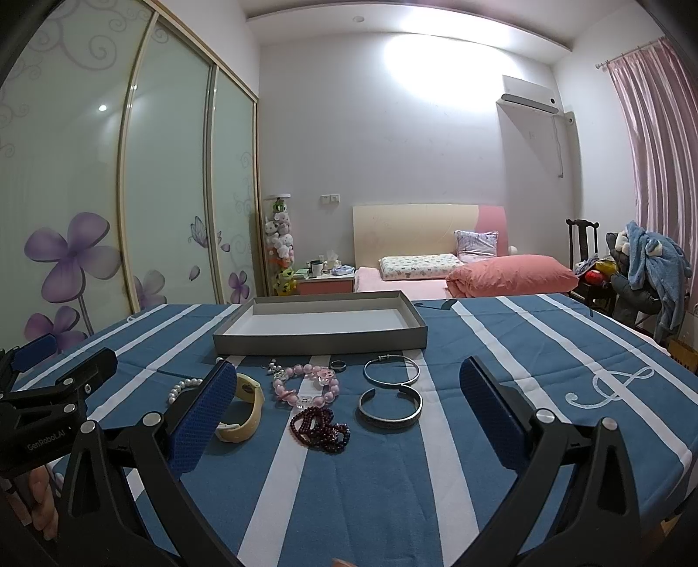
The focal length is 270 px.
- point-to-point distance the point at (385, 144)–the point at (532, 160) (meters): 1.6
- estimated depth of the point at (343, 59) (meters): 2.0
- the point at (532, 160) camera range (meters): 2.1
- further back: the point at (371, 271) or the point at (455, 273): point at (371, 271)
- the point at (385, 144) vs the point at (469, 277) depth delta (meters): 0.9
